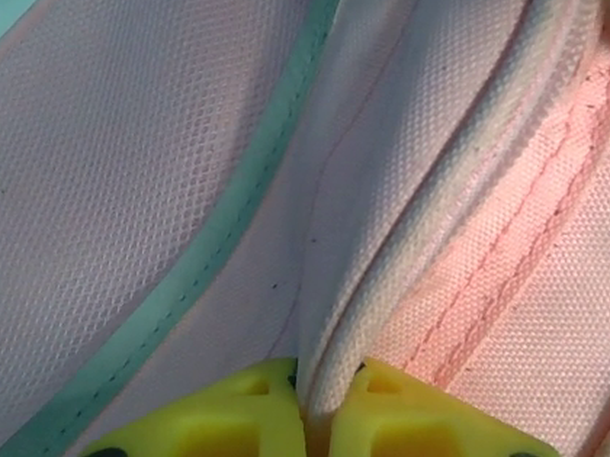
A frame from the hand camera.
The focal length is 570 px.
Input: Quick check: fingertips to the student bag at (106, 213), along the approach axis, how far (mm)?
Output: Still 35 millimeters.
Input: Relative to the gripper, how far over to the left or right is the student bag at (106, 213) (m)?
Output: Roughly 0.045 meters to the left.
